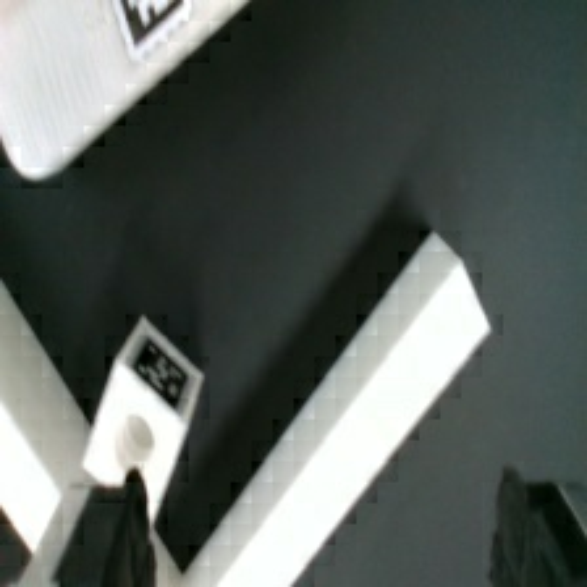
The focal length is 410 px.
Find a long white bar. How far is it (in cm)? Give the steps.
Position in the image: (417, 336)
Edges: (305, 406), (385, 466)
Size in pixels = √((385 - 305)² + (466 - 406)²) = 100 px
Actual size ≈ 4.0 cm
Depth = focal length × actual size / size in pixels = 410 × 4.0 / 100 = 16.4 cm
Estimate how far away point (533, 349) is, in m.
0.193
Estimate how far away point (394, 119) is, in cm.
17.4
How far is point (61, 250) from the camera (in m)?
0.178
